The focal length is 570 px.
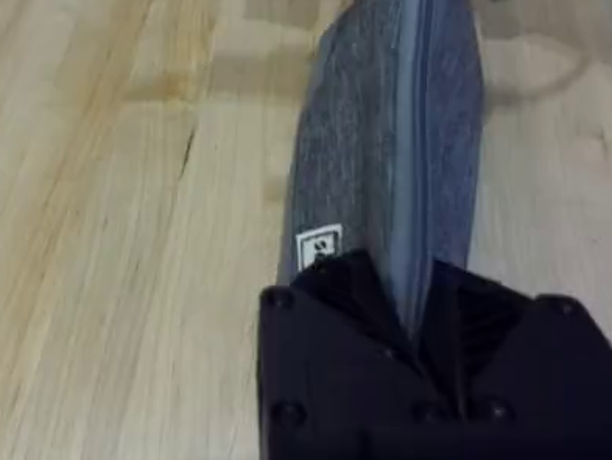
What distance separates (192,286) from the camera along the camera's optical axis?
26.4cm

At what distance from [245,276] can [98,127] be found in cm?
12.7

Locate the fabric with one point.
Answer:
[393, 139]

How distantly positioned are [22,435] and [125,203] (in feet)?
0.387

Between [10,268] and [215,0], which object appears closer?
[10,268]

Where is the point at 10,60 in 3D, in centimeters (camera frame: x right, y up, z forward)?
(-18.4, 10.6, 33.5)

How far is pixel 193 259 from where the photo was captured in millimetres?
270

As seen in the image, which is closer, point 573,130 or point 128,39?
point 573,130

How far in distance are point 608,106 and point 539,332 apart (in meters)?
0.228

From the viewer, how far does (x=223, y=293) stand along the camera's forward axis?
0.262m

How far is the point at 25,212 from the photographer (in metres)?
0.283

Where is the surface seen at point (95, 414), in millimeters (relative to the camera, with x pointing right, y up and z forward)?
(-90, -79, 237)

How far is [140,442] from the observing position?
231 mm

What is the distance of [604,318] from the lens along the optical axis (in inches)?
10.13

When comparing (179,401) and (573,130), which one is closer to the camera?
(179,401)

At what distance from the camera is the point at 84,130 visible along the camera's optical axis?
1.011ft

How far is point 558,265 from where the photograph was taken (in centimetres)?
26.8

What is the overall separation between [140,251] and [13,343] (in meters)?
0.072
